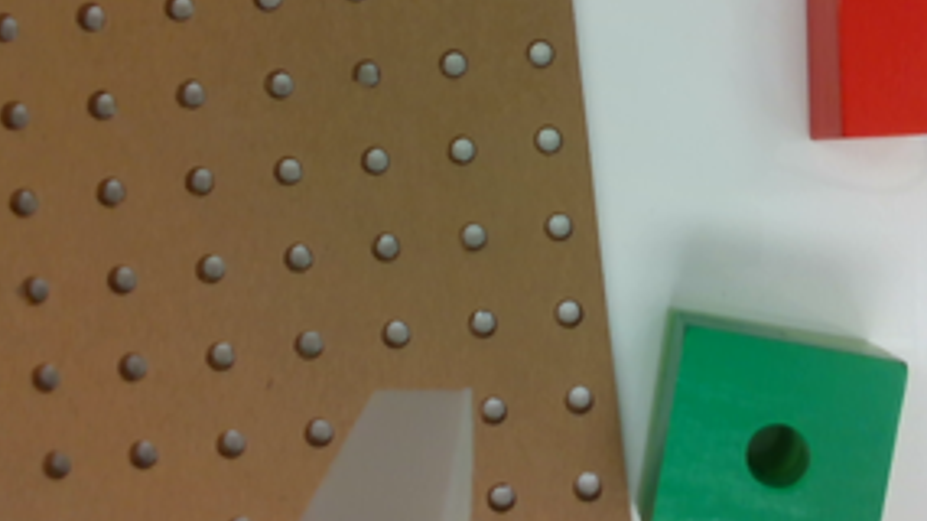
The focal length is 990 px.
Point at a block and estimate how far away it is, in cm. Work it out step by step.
Location: (775, 450)
Edges: (653, 426), (890, 464)
Apparent size = √((890 − 653)² + (464 − 426)²) = 240 px
True size ≈ 6.0 cm
Depth = focal length × true size ÷ apparent size = 990 × 6.0 ÷ 240 = 24.8 cm
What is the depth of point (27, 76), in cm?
28.1
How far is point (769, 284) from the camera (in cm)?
28.4
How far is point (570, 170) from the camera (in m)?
0.281
